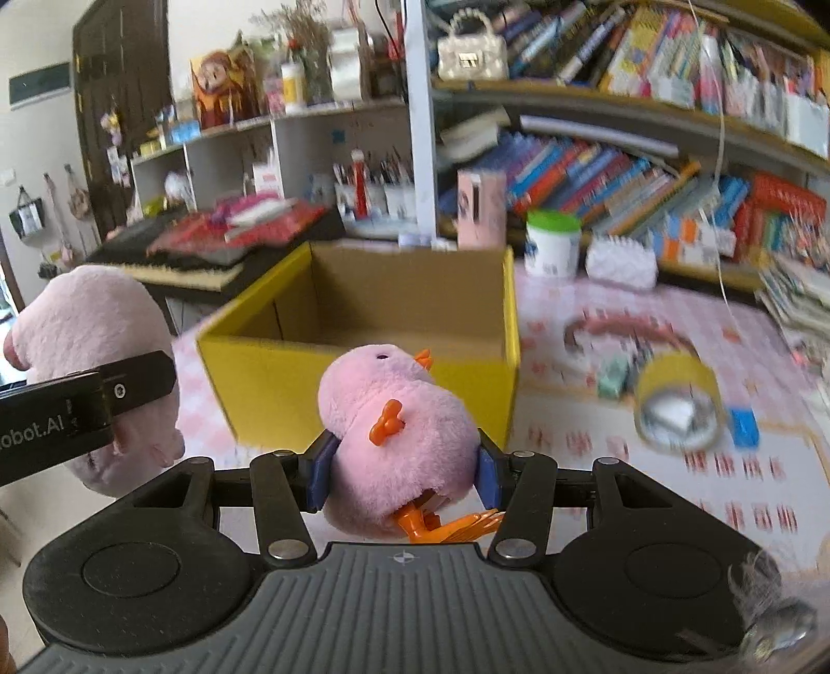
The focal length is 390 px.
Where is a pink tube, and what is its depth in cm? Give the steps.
Pixel: (480, 208)
Edges: (457, 209), (506, 209)
Apparent size = 506 - 457 = 49 px
True size: about 8.2 cm
Distance = focal length * true size / apparent size = 390 * 8.2 / 49 = 65.3 cm
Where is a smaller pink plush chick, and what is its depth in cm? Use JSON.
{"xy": [400, 431], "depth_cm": 10.7}
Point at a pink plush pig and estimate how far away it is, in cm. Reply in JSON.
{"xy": [94, 332], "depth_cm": 11.8}
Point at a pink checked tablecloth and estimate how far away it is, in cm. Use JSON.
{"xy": [540, 303], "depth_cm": 54.3}
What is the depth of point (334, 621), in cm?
4.1
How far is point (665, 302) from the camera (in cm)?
53.0
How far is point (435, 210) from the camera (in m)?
0.72
